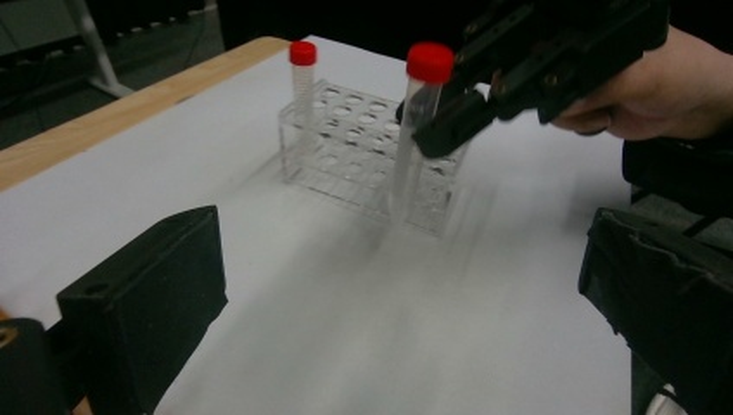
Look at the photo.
What's the minimum gripper opening that fits around the bright red cap located at (429, 56)?
The bright red cap located at (429, 56) measures 2.0 centimetres across.

What depth does the camera see the bright red cap located at (429, 56) at?
Measured from the camera, the bright red cap located at (429, 56) is 16.6 centimetres away.

